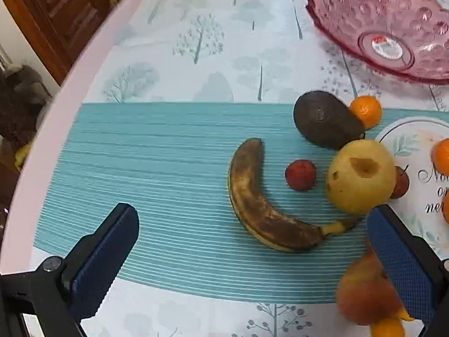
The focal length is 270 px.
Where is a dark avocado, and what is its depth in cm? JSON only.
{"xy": [323, 119], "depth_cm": 26.9}
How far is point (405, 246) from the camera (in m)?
0.08
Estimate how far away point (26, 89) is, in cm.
104.0
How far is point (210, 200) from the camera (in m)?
0.28
